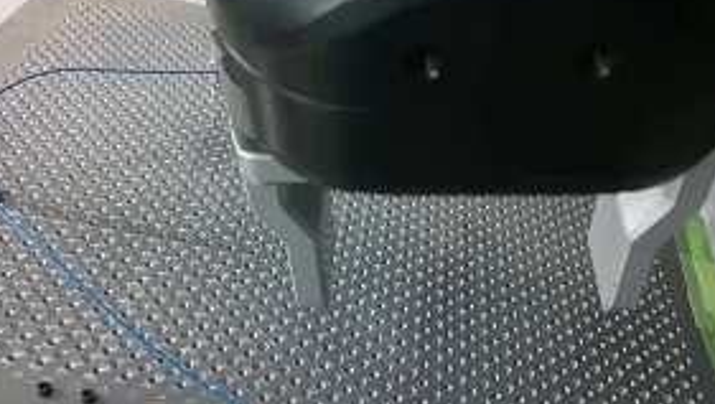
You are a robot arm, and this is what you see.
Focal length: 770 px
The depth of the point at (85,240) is 679 mm.
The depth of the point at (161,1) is 1082 mm.
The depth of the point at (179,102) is 882 mm.
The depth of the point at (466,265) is 733 mm.
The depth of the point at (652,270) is 773 mm.
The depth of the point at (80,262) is 656 mm.
